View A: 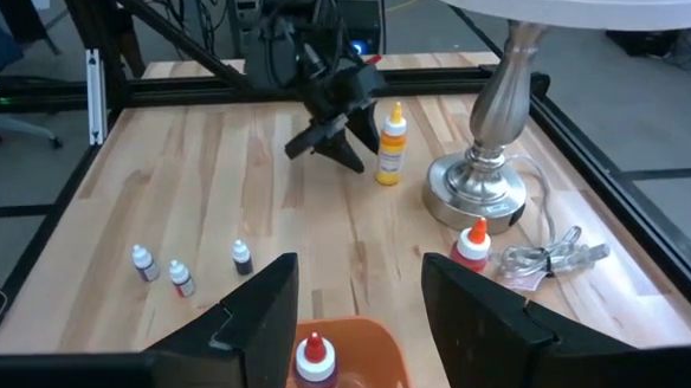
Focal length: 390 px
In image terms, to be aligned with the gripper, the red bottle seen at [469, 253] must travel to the left.
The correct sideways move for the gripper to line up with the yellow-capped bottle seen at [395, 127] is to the right.
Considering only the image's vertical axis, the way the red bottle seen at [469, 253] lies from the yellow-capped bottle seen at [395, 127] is down.
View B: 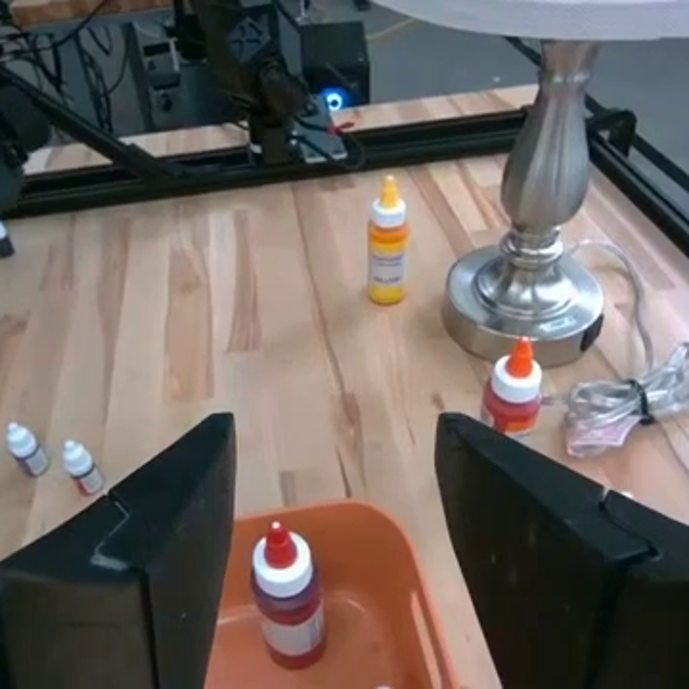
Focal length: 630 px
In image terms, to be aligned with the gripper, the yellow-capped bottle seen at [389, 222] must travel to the left.
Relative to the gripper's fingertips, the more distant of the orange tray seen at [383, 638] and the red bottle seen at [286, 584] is the orange tray.
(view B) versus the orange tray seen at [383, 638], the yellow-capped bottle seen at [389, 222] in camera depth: farther
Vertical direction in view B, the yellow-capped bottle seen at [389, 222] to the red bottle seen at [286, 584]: down.
